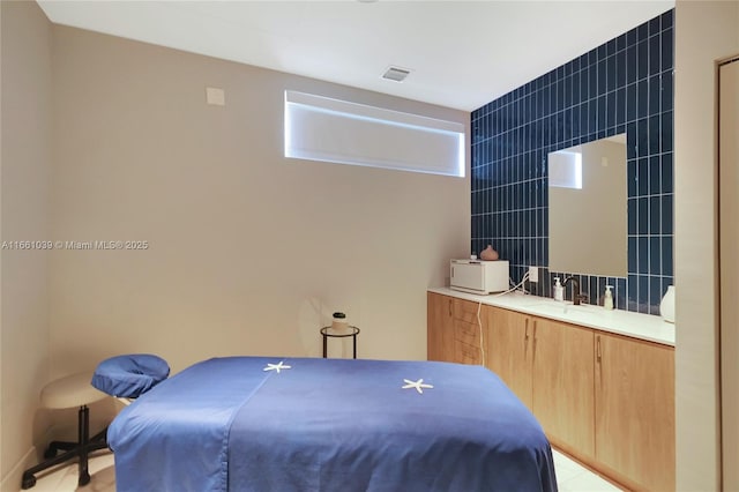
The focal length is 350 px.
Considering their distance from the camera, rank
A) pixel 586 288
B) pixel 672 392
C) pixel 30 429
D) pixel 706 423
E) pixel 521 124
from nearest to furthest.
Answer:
pixel 706 423 → pixel 672 392 → pixel 30 429 → pixel 586 288 → pixel 521 124

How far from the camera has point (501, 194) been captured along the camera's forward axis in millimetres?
3252

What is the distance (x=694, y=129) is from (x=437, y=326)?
2380mm

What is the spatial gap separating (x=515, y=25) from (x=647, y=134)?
3.47ft

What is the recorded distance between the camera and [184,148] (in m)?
2.51

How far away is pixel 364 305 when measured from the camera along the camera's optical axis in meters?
3.11

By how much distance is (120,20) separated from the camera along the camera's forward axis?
2.17m

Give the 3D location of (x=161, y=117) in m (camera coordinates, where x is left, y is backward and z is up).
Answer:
(1.45, -2.45, 0.90)

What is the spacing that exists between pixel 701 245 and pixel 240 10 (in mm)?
2494

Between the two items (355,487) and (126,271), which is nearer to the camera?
(355,487)

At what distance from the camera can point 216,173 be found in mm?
2604

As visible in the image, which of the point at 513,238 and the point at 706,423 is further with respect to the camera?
the point at 513,238

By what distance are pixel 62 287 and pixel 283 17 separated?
7.14 ft

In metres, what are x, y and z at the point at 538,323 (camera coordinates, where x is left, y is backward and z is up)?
(-1.11, -2.29, -0.51)

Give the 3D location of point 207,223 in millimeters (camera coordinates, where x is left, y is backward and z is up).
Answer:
(1189, -2574, 165)

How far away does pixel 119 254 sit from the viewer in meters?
2.35

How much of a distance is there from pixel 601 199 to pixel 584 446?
1.61 metres

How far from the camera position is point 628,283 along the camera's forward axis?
2279 millimetres

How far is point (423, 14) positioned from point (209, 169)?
1773 mm

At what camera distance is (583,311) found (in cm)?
234

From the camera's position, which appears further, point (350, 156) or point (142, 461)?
point (350, 156)

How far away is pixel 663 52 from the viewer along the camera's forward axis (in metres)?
2.08

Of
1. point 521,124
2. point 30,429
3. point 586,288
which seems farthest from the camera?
point 521,124
